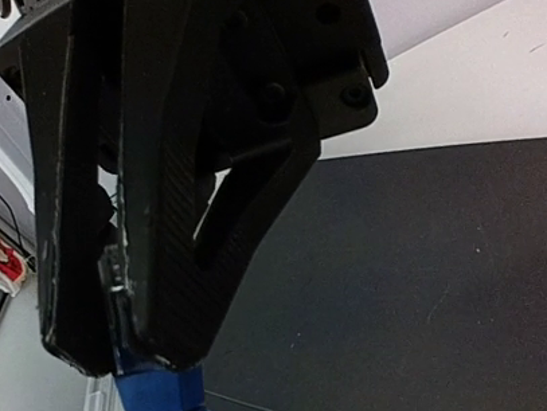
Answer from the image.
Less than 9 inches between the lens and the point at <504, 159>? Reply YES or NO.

NO

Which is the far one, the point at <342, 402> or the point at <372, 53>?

the point at <342, 402>

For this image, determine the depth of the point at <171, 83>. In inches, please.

2.8 inches

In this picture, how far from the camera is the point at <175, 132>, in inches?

2.8 inches

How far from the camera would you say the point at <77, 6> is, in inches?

3.5 inches

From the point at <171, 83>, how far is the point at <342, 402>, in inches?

10.9 inches

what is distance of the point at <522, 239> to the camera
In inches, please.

12.1 inches

